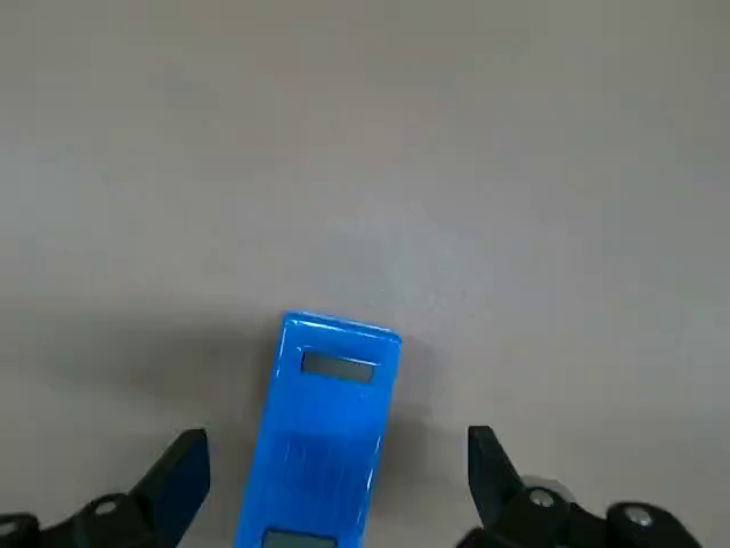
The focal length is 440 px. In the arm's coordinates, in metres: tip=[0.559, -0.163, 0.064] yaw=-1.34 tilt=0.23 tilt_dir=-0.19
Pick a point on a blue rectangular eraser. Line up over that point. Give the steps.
Blue rectangular eraser: at (325, 428)
Spot straight below the gripper: (340, 414)
Offset right in the image ≈ -0.006 m
Offset up in the image ≈ -0.006 m
Image right, in the arm's axes = (cos(yaw), sin(yaw)) = (cos(-1.34), sin(-1.34)) = (0.229, -0.973)
Image up, in the arm's axes = (-sin(yaw), cos(yaw)) = (0.973, 0.229)
Move = offset right * image right + offset up * image up = -0.006 * (0.229, -0.973) + (-0.006) * (0.973, 0.229) = (-0.007, 0.004) m
Goal = tip + move = (0.559, -0.163) + (-0.007, 0.004) = (0.552, -0.159) m
Length of the move = sqrt((-0.007)^2 + 0.004^2) = 0.008 m
Lined up before the move (within 0.02 m)? 0.008 < 0.02, so yes
